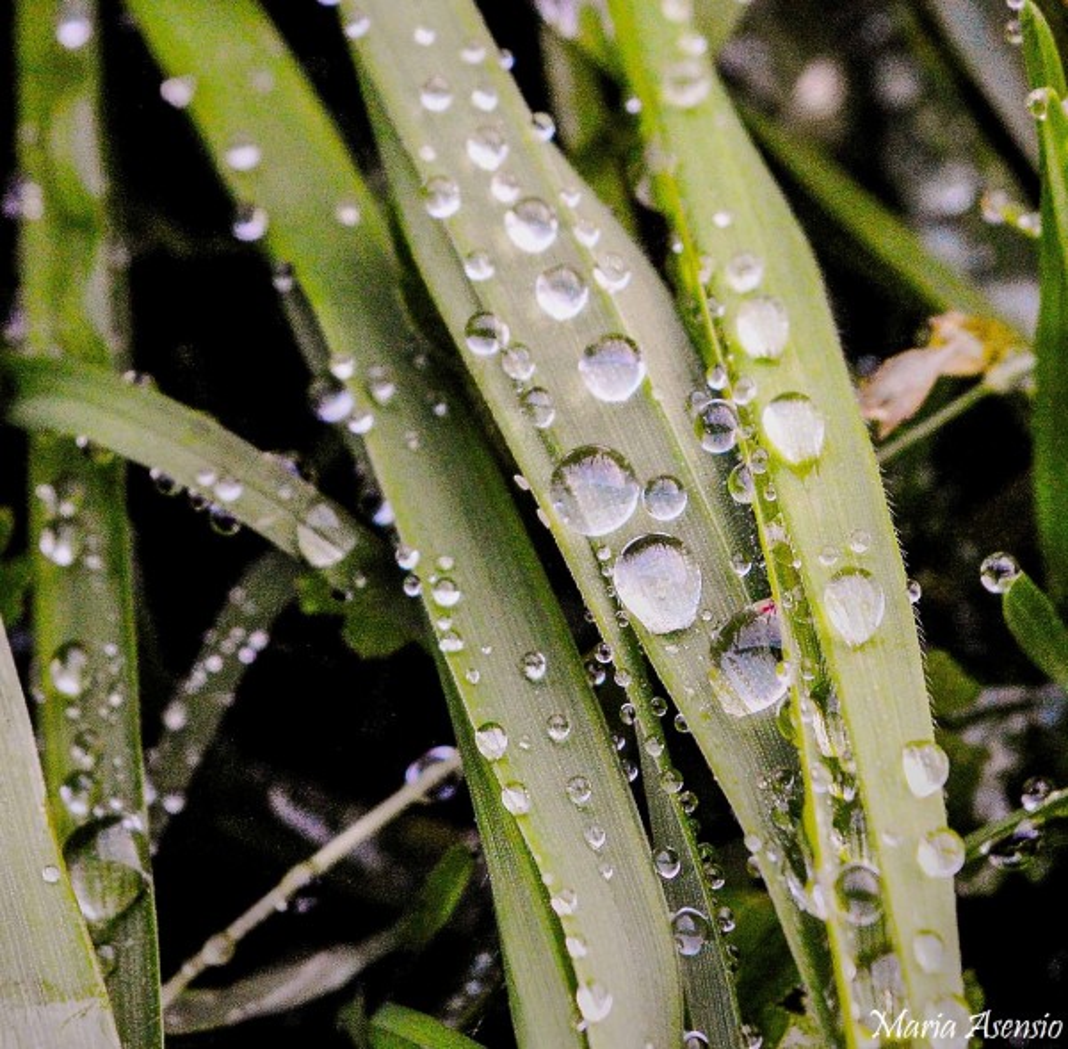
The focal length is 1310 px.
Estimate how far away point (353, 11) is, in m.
0.046
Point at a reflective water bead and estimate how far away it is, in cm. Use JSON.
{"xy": [750, 661], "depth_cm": 3.9}
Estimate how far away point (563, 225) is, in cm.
4.4
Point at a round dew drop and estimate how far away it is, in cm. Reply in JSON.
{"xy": [659, 583], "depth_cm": 4.0}
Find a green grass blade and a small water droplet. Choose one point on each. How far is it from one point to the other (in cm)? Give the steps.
Green grass blade: at (214, 683), depth ≈ 5.4 cm
Small water droplet: at (855, 606), depth ≈ 3.8 cm
Difference across the image ≈ 2.3 cm
Depth difference = 5.4 − 3.8 = 1.6 cm
Total distance = √(difference across the image² + depth difference²) = √(2.3² + 1.6²) = 2.8 cm
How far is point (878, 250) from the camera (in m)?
0.062
